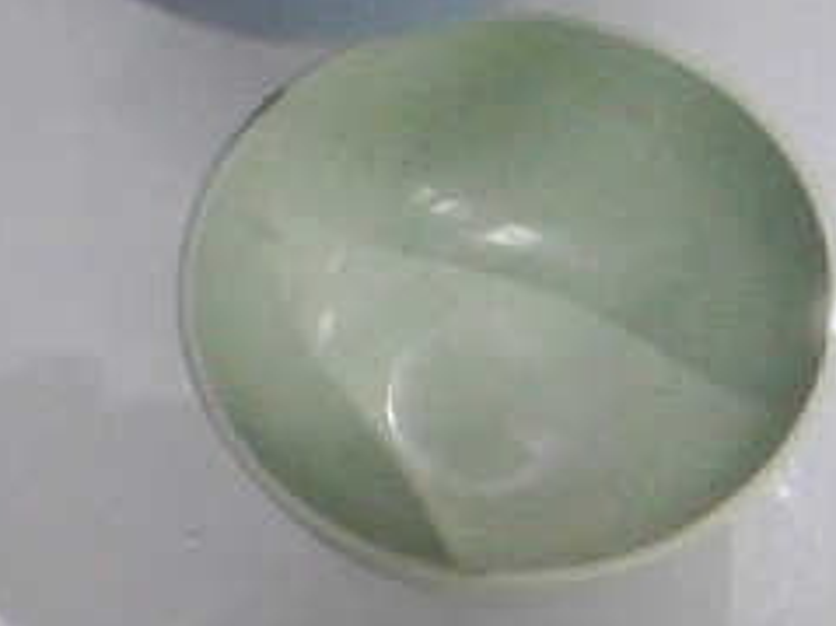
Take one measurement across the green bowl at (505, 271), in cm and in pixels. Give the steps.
Physical size ≈ 12.7 cm
Edges: (183, 300), (830, 300)
Size in the image = 830 - 183 = 647 px
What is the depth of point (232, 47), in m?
0.44
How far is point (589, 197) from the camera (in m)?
0.39
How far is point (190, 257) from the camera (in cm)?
33.4
